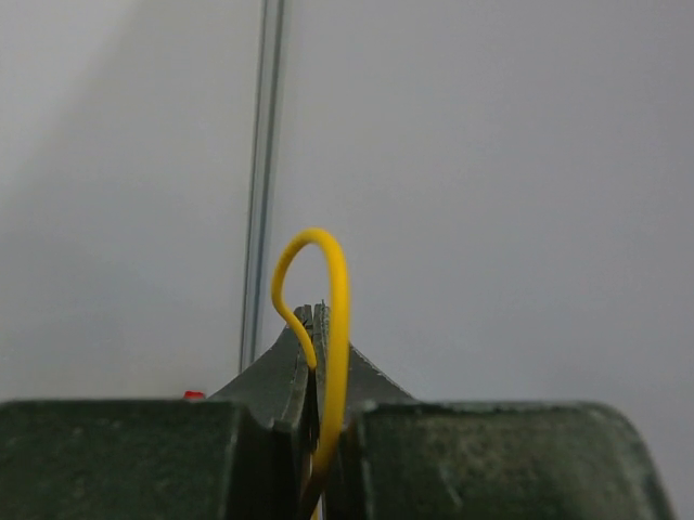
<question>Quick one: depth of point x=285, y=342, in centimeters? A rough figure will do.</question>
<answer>11 centimeters</answer>
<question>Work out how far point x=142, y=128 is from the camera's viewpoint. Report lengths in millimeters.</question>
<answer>594 millimeters</answer>
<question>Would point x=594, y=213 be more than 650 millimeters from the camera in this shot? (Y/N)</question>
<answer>N</answer>
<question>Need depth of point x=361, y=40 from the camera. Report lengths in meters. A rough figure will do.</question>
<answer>0.47 meters</answer>
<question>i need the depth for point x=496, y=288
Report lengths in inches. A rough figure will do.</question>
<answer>14 inches</answer>
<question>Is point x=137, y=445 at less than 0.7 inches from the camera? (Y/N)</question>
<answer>N</answer>
